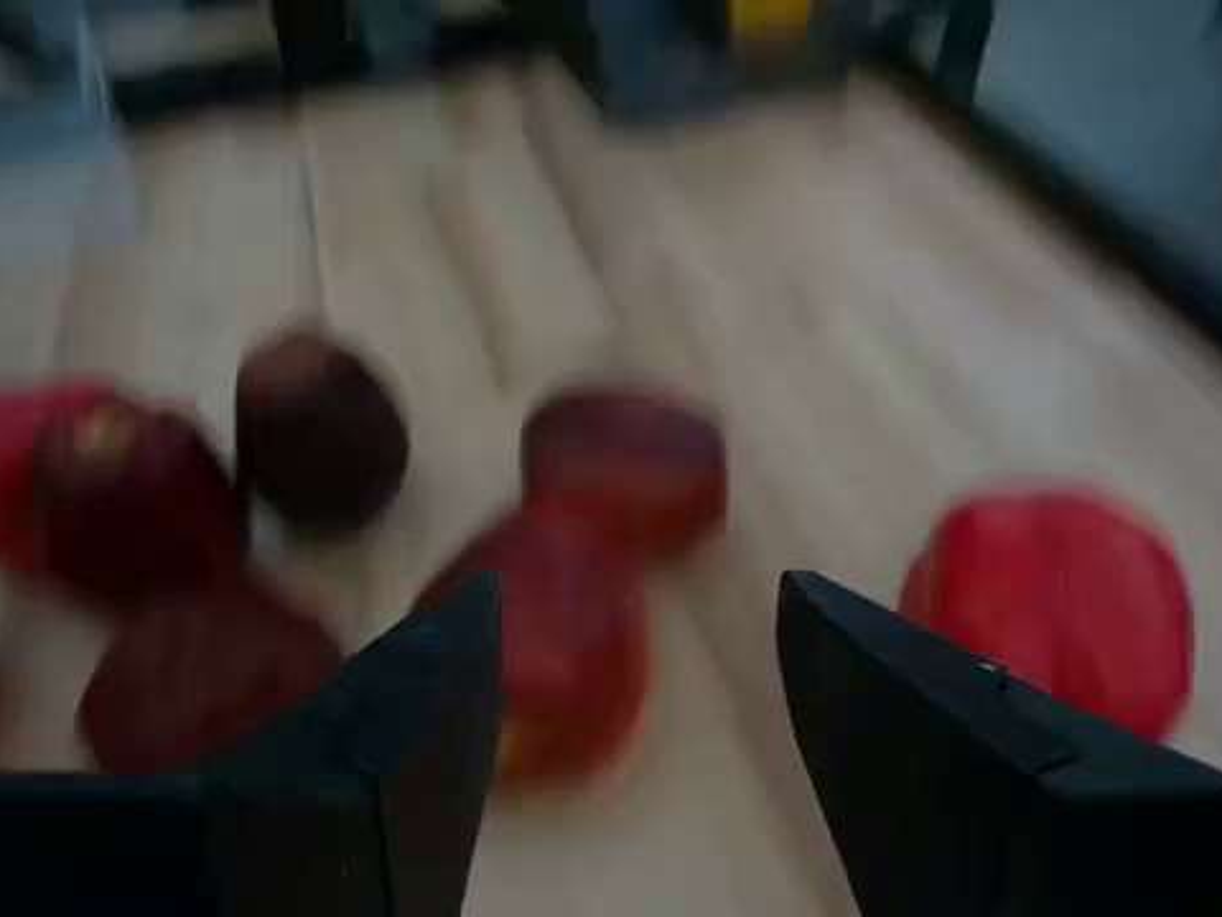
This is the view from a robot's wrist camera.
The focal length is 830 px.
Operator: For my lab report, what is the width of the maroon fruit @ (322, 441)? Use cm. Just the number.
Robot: 6.0
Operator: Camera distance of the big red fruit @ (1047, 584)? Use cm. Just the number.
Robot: 22.6
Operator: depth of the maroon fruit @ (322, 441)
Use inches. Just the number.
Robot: 11.6
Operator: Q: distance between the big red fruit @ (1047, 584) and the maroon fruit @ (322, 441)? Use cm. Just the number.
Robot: 23.3
